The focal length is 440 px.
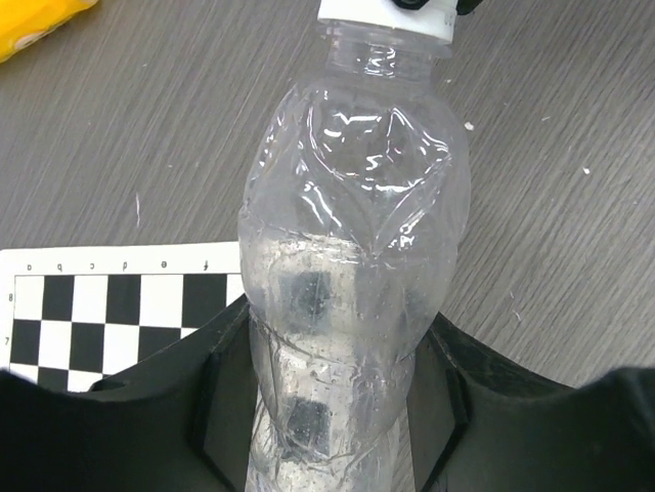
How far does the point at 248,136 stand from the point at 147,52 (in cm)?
12.4

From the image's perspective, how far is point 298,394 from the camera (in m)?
0.10

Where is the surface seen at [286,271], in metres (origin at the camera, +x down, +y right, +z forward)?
(0.005, -0.008, 0.091)

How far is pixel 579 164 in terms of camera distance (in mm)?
212

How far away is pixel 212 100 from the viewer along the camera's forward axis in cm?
31.2

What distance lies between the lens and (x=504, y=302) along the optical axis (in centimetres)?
22.1

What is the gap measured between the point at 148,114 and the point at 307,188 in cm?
29.3

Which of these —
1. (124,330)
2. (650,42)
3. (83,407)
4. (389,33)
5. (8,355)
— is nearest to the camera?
(83,407)

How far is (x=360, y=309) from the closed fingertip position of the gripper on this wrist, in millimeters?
60

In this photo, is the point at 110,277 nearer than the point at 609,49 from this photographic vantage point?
No

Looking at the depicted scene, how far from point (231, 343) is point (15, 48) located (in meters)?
0.41

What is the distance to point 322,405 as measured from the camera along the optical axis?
9.8cm

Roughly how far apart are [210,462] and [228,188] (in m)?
0.23

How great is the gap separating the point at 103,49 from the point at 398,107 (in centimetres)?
36.4

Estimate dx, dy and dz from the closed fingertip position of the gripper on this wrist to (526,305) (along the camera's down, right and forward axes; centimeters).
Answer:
(1.1, 9.8, 6.7)

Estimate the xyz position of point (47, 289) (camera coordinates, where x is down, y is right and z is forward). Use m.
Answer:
(0.036, -0.229, 0.364)

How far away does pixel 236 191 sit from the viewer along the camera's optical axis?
0.970 ft

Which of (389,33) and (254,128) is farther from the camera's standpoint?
(254,128)

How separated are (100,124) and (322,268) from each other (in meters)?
0.34

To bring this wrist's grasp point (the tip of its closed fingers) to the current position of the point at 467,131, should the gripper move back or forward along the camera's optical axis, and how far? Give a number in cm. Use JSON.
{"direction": "forward", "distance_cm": 8.7}

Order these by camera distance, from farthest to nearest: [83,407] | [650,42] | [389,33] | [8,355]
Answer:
[8,355], [650,42], [389,33], [83,407]

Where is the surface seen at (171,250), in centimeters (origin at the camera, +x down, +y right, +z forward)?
(0.3, -10.9, 31.3)

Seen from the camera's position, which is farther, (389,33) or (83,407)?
(389,33)

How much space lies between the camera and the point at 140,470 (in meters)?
0.06

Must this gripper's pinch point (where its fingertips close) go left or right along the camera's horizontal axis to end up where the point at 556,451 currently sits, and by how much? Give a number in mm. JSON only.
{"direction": "right", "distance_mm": 25}

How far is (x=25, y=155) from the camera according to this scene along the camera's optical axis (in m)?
0.40

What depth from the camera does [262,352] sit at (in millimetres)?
104
